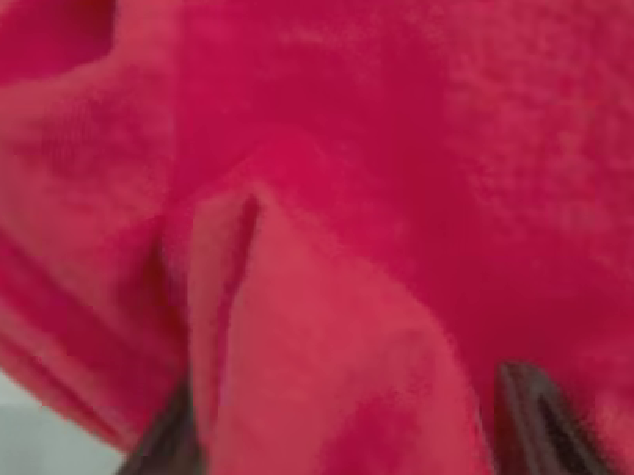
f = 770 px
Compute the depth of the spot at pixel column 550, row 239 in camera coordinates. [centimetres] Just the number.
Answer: 10.4
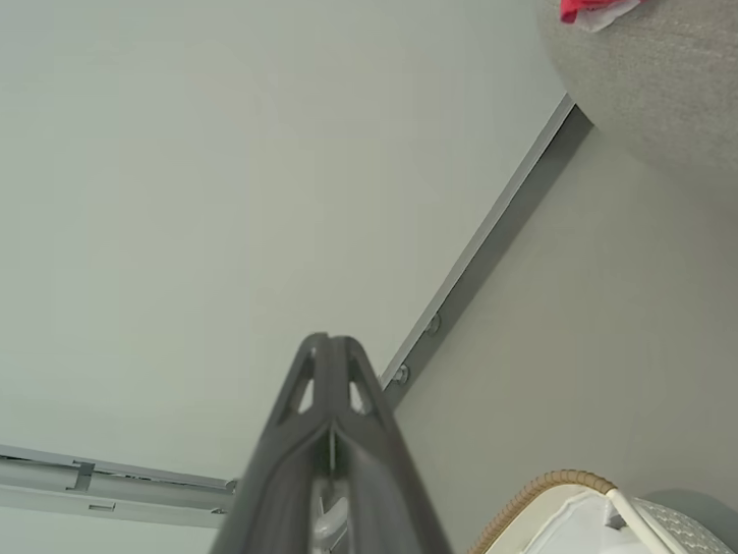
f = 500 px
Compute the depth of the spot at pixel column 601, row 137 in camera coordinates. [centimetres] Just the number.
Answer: 68.4
